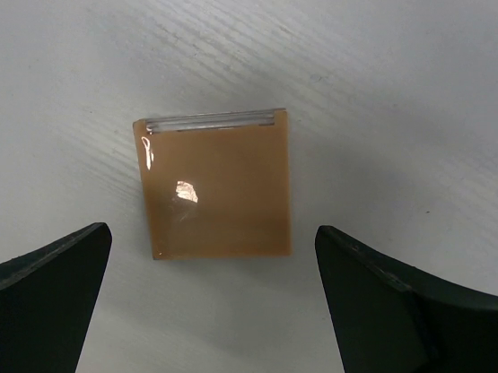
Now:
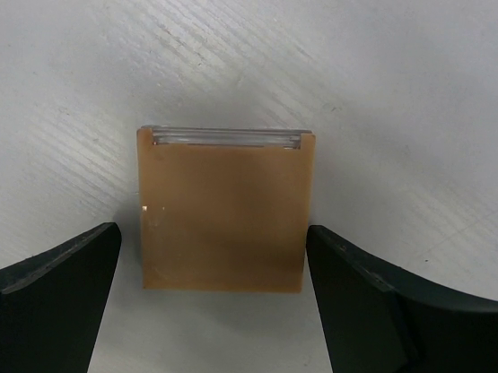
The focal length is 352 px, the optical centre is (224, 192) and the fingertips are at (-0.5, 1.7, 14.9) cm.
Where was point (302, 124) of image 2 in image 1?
[293, 96]
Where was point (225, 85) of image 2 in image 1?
[220, 70]
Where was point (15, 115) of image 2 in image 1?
[49, 118]
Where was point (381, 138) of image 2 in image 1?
[368, 100]
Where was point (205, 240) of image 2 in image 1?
[202, 215]
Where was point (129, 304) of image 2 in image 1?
[155, 273]
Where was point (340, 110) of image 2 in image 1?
[326, 79]
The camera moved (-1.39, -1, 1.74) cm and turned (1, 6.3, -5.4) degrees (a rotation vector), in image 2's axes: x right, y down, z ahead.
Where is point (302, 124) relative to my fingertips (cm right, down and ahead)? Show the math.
In image 1: (293, 96)
Lens distortion: small
Corrected for the turn = (293, 96) rotated by (-1, -6.3, 5.4) degrees = (262, 109)
Parallax in x = 262 − 302 = -40 px
Pixels from centre = 262 − 224 = 38 px
Depth = (focal length × move right − pixels from centre × move ahead) / parallax = (352 × (-1.39) − 38 × 1.74) / (-40) = (-489.28 − 66.12) / (-40) = -555.4 / (-40) = 13.9 cm
Right of the camera = (x − centre x) × depth / focal length = (302 − 224) × 13.9 / 352 = 3.1 cm
Down from the camera = (y − centre y) × depth / focal length = (124 − 192) × 13.9 / 352 = -2.7 cm
Offset = (right, down, depth) − fingertips = (3.1, -2.7, 13.9) − (-0.5, 1.7, 14.9) = (3.6, -4.4, -1.0) cm
If I closed now, would that point be between the fingertips? no
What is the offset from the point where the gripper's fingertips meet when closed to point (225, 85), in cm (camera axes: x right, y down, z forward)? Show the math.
In image 1: (220, 70)
Lens distortion: small
Corrected for the turn = (220, 70) rotated by (-1, -6.3, 5.4) degrees = (193, 75)
Parallax in x = 193 − 225 = -32 px
Pixels from centre = 193 − 224 = -31 px
Depth = (focal length × move right − pixels from centre × move ahead) / parallax = (352 × (-1.39) − (-31) × 1.74) / (-32) = (-489.28 − (-53.94)) / (-32) = -435.34 / (-32) = 13.6 cm
Right of the camera = (x − centre x) × depth / focal length = (225 − 224) × 13.6 / 352 = 0.0 cm
Down from the camera = (y − centre y) × depth / focal length = (85 − 192) × 13.6 / 352 = -4.1 cm
Offset = (right, down, depth) − fingertips = (0.0, -4.1, 13.6) − (-0.5, 1.7, 14.9) = (0.5, -5.8, -1.3) cm
If I closed now, would that point be between the fingertips? no
